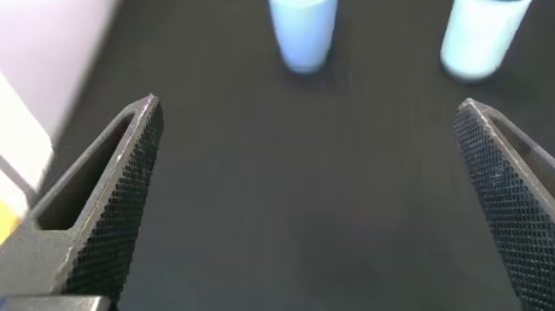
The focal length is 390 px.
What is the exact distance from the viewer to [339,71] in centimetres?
47.1

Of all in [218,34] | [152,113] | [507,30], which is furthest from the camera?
[218,34]

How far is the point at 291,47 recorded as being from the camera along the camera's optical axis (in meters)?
0.45

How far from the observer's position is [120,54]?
21.38 inches

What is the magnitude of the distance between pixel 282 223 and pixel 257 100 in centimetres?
16.5

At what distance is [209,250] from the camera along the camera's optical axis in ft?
1.09

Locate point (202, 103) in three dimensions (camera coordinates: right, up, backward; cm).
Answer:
(-8.9, 6.2, -45.5)

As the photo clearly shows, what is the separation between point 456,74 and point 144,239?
1.236 feet

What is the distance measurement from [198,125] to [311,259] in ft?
0.65

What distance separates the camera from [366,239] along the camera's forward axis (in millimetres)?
328

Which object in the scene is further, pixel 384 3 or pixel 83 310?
pixel 384 3

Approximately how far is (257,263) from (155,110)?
229mm

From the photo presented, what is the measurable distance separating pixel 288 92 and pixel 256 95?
39mm

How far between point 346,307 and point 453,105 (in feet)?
0.81

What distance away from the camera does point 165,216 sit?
1.177ft

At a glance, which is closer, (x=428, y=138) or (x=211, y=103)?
(x=428, y=138)

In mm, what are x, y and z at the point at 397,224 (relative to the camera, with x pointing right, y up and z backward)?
(101, -58, -334)

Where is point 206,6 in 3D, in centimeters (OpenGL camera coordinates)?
(-11.2, 23.7, -60.4)

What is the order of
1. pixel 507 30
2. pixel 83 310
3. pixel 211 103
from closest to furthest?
pixel 83 310, pixel 507 30, pixel 211 103

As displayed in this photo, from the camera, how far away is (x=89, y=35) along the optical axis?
0.56m

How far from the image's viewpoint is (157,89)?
1.578 ft

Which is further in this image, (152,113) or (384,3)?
(384,3)

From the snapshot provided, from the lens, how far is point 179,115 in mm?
446
